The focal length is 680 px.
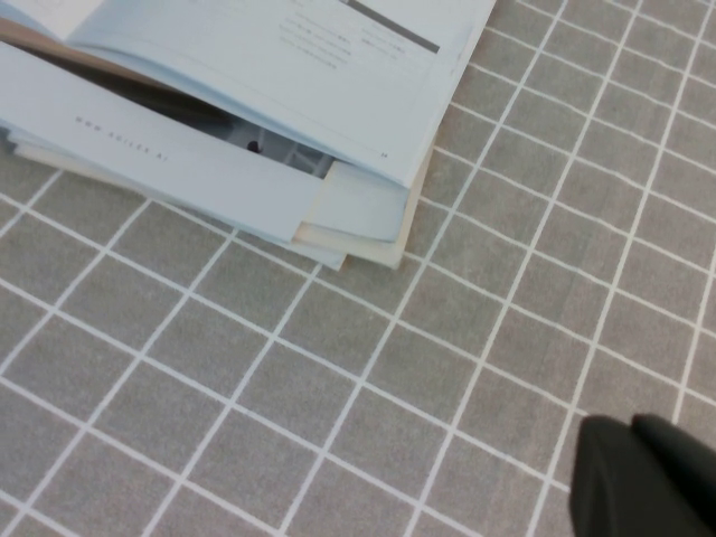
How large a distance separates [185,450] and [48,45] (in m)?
0.239

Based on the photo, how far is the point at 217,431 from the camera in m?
0.307

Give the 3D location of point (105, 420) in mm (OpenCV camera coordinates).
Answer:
(-111, 61, 304)

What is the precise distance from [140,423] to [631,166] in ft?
1.038

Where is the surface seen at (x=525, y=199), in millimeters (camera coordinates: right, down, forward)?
(98, -48, 394)

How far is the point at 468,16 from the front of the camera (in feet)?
1.451

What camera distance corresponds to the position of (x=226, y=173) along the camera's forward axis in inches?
14.26

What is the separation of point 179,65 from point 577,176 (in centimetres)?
23.8

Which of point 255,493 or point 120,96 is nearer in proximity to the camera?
point 255,493

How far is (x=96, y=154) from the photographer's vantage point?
0.354 meters

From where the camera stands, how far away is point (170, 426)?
30.6 centimetres

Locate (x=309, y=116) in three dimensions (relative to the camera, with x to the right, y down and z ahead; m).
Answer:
(-0.026, -0.092, 0.377)

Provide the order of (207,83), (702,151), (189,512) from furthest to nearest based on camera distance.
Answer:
(702,151) → (207,83) → (189,512)

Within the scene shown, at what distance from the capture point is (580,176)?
16.04 inches

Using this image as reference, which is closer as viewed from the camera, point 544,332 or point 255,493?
point 255,493

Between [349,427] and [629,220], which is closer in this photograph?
[349,427]

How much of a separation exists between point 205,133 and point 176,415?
0.512ft

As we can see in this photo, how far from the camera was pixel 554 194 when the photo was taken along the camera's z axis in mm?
398

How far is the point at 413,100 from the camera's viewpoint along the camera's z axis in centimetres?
39.8

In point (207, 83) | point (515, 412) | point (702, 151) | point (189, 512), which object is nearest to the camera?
point (189, 512)

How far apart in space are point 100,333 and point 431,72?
0.795 ft

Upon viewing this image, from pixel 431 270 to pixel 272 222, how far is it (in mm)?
88

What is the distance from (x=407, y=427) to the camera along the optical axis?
12.56 inches
